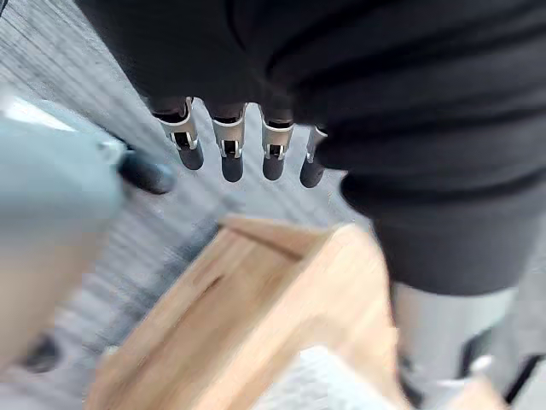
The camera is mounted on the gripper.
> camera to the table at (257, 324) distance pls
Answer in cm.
approximately 21.7 cm
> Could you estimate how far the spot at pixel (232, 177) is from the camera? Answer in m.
approximately 0.200 m
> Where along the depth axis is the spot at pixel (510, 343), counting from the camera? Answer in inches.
approximately 37.9 in
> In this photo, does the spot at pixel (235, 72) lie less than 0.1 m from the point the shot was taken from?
yes
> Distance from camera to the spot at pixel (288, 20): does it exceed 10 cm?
no
